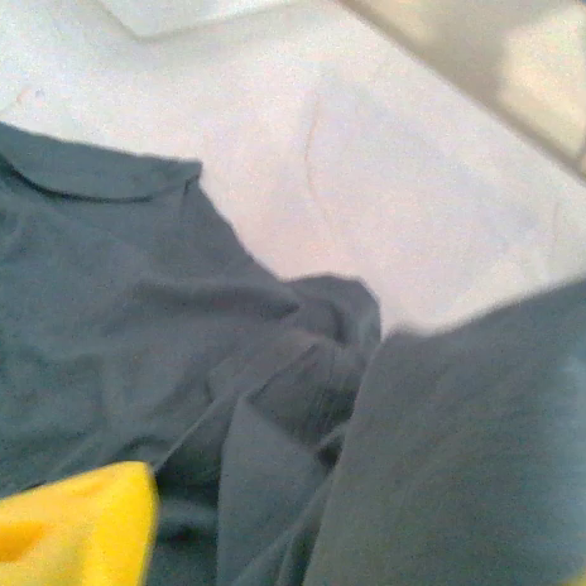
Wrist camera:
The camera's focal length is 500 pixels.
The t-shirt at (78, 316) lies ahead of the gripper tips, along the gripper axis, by 8.2 in.
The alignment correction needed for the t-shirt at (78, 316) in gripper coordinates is 5.5 in to the left and 2.8 in down.
